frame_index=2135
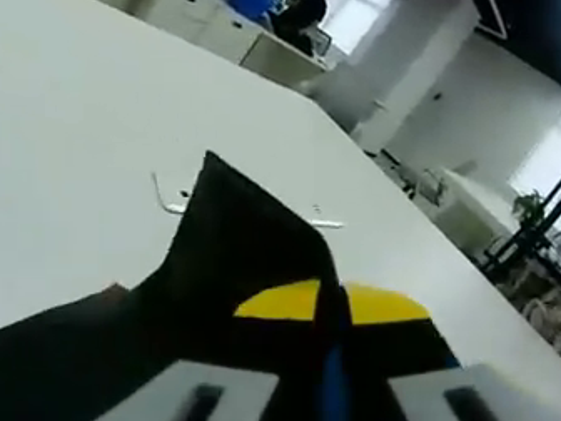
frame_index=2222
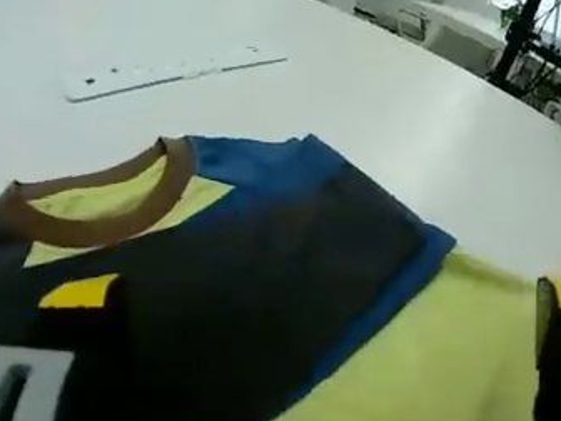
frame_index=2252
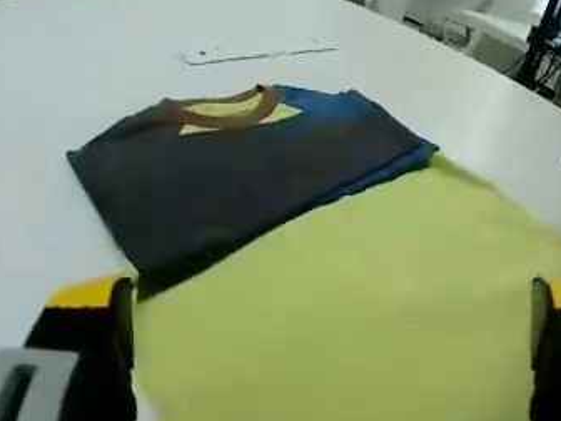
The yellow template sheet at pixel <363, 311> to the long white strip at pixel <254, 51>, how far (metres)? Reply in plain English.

Roughly 0.43 metres in a straight line.

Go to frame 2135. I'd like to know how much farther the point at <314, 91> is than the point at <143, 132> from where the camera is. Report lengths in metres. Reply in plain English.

It's 2.44 metres deeper.

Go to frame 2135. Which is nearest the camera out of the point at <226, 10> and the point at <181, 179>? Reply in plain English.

the point at <181, 179>

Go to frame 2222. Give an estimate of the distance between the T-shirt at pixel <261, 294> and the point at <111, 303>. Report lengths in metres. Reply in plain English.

roughly 0.09 metres

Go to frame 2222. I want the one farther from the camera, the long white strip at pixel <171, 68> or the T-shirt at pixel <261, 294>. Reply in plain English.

The long white strip, it's more distant.

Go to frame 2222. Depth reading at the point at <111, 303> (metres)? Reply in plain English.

It's 0.10 metres away.

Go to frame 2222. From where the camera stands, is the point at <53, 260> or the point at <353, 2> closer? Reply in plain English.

It's the point at <53, 260>.

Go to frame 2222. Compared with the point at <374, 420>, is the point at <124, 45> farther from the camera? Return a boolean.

true

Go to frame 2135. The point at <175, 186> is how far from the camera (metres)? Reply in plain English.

The point at <175, 186> sits about 0.36 metres away.

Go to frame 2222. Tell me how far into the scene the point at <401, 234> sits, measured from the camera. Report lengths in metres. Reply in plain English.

Around 0.22 metres.

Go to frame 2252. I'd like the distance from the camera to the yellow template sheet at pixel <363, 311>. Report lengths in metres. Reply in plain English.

I'd say 0.21 metres.

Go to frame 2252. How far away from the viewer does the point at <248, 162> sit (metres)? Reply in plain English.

It's about 0.30 metres away.

